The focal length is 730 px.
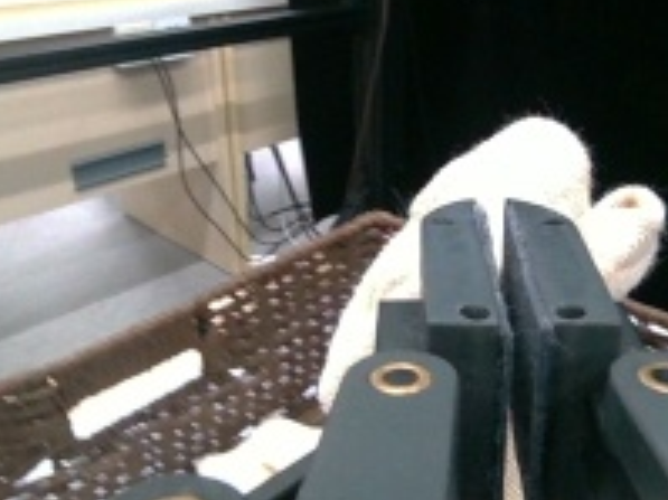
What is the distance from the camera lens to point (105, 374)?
0.394 m

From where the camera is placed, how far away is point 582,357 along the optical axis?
0.076 metres

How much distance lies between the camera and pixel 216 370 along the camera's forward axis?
44.3cm

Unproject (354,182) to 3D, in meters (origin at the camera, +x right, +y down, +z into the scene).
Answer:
(0.049, -0.152, 1.649)

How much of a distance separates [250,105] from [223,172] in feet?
0.587

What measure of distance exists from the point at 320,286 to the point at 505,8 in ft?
3.917

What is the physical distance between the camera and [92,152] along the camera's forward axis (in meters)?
1.615

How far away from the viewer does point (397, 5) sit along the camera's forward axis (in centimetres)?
151.4

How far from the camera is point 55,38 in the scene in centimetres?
132.7

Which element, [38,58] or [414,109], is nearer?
[38,58]

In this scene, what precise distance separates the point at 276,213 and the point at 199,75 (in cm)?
51.6

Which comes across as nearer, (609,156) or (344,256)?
(344,256)

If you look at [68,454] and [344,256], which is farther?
[344,256]

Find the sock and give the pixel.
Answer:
(511, 162)

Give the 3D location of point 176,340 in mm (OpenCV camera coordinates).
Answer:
(-86, 50, 419)

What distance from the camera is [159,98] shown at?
1660 mm

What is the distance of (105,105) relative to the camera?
159.2cm

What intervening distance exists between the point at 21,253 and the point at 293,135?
84.5 cm
